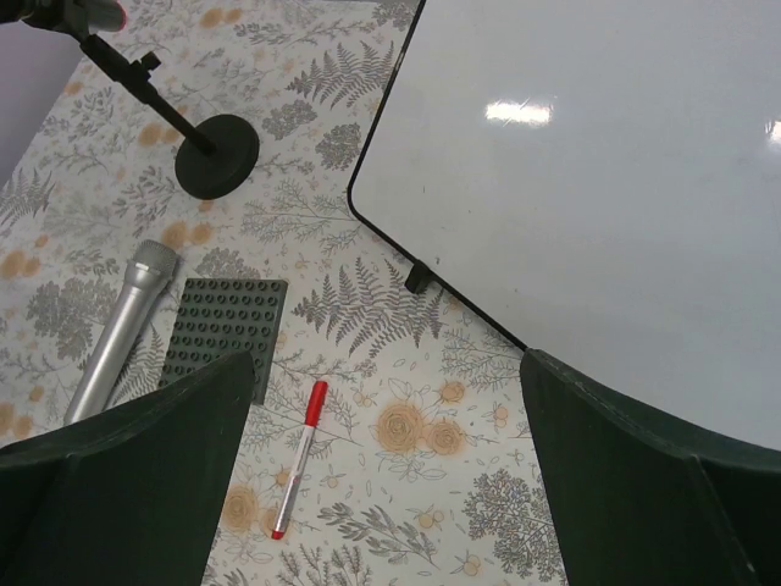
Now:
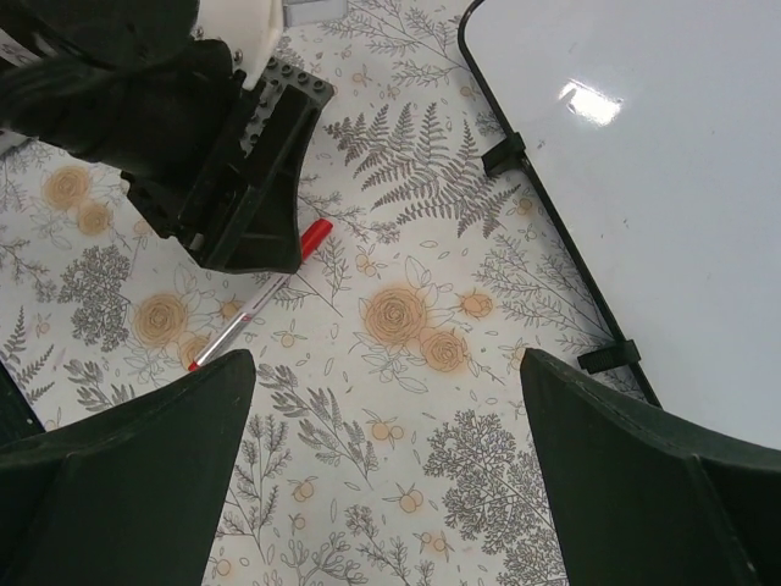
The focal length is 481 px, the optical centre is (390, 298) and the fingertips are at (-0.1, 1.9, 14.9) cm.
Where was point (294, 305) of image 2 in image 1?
[326, 453]
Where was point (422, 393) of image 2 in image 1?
[443, 477]
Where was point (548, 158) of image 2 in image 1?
[446, 267]
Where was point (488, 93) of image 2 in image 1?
[387, 238]
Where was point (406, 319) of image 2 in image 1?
[408, 426]
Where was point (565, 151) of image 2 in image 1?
[455, 259]
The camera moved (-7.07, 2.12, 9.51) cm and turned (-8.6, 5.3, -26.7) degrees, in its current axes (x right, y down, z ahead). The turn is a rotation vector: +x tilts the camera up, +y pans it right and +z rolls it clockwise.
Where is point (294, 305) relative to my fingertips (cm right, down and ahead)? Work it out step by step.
Match in image 1: (326, 453)
Lens distortion: small
Corrected for the turn = (326, 453) rotated by (8.6, -5.3, 26.7) degrees = (238, 327)
Parallax in x = 238 - 294 = -56 px
Pixels from centre = 238 - 390 = -152 px
Depth = (focal length * move right - pixels from centre * move ahead) / parallax = (481 * (-7.07) - (-152) * 9.51) / (-56) = (-3400.67 - (-1445.52)) / (-56) = -1955.15 / (-56) = 34.9 cm
Right of the camera = (x - centre x) * depth / focal length = (294 - 390) * 34.9 / 481 = -7.0 cm
Down from the camera = (y - centre y) * depth / focal length = (305 - 298) * 34.9 / 481 = 0.5 cm
Offset = (right, down, depth) - fingertips = (-7.0, 0.5, 34.9) - (-0.1, 1.9, 14.9) = (-6.9, -1.4, 20.0) cm
Would closing now pinch that exact spot? no
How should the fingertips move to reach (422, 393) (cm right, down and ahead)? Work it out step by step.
Match in image 1: (443, 477)
Lens distortion: small
Corrected for the turn = (443, 477) rotated by (8.6, -5.3, 26.7) degrees = (332, 396)
Parallax in x = 332 - 422 = -90 px
Pixels from centre = 332 - 390 = -58 px
Depth = (focal length * move right - pixels from centre * move ahead) / parallax = (481 * (-7.07) - (-58) * 9.51) / (-90) = (-3400.67 - (-551.58)) / (-90) = -2849.09 / (-90) = 31.7 cm
Right of the camera = (x - centre x) * depth / focal length = (422 - 390) * 31.7 / 481 = 2.1 cm
Down from the camera = (y - centre y) * depth / focal length = (393 - 298) * 31.7 / 481 = 6.3 cm
Offset = (right, down, depth) - fingertips = (2.1, 6.3, 31.7) - (-0.1, 1.9, 14.9) = (2.2, 4.4, 16.8) cm
Would closing now pinch that exact spot? no
